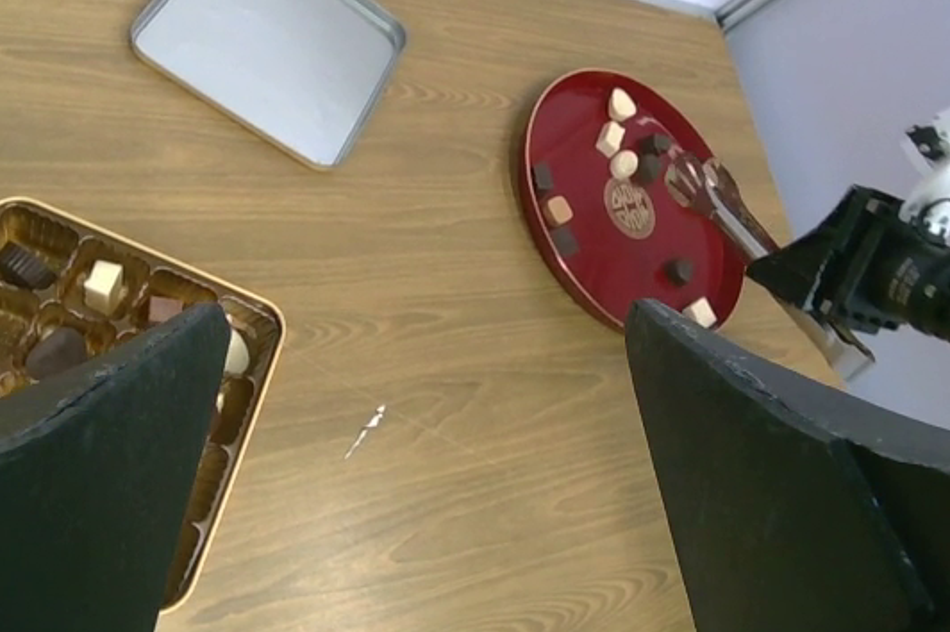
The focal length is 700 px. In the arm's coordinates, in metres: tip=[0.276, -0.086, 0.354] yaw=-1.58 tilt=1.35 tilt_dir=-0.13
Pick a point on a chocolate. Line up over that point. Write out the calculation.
Chocolate: at (22, 268)
Where the gripper would land: (158, 473)
Error right in the image ≈ -0.097 m
Error up in the image ≈ 0.104 m
Image right, in the arm's axes = (cos(yaw), sin(yaw)) = (cos(-1.58), sin(-1.58)) = (-0.009, -1.000)
Image up, in the arm's axes = (-sin(yaw), cos(yaw)) = (1.000, -0.009)
Move = error right × image right + error up × image up = -0.097 × (-0.009, -1.000) + 0.104 × (1.000, -0.009) = (0.105, 0.096) m
New position = tip + move = (0.276, -0.086) + (0.105, 0.096) = (0.381, 0.010) m
Length of the move = √(0.105² + 0.096²) = 0.142 m
Lined up already (within 0.02 m)? 0.142 ≥ 0.02, so no
